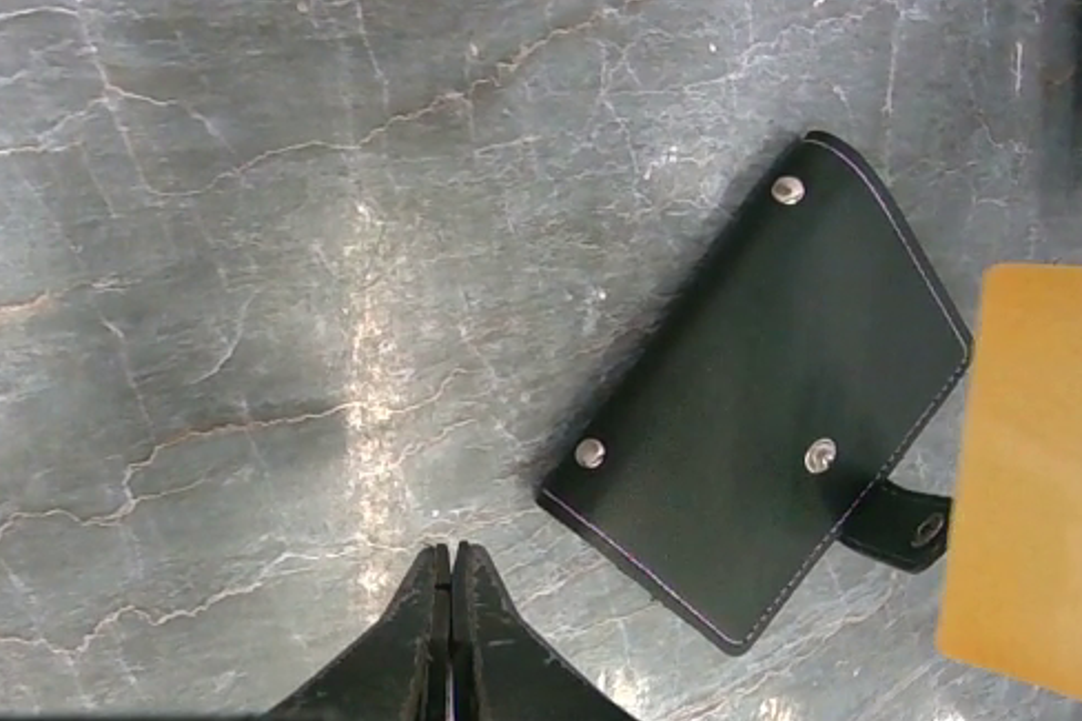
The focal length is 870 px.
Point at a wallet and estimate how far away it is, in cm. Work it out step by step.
Position in the image: (750, 444)
Opposite edges: (672, 610), (928, 262)
Span in pixels = sqrt((928 - 672)**2 + (610 - 262)**2) = 432 px
True span ~ 10.4 cm
Depth = focal length * true span / span in pixels = 870 * 10.4 / 432 = 20.9 cm
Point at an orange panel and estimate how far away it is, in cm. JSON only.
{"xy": [1060, 489], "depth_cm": 16.1}
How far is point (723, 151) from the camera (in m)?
0.19
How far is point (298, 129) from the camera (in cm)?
15.9
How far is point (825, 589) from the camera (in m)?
0.25
